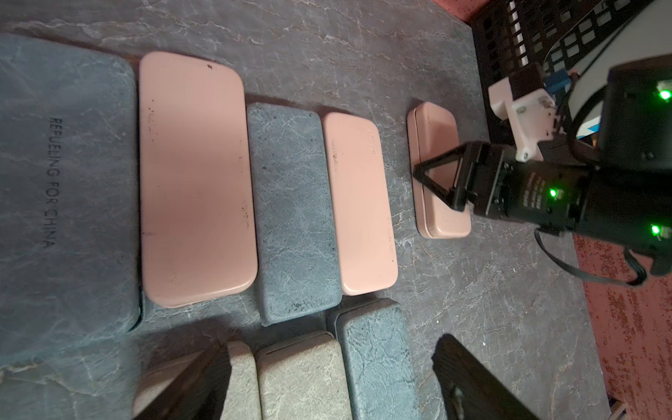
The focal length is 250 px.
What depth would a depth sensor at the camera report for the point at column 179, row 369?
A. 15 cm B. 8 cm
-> A
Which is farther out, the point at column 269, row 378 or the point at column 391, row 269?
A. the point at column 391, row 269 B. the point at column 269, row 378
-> A
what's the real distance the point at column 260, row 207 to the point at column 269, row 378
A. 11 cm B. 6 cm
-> A
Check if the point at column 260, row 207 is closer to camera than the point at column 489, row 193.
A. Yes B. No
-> A
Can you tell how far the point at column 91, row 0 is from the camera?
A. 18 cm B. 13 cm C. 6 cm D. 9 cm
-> A
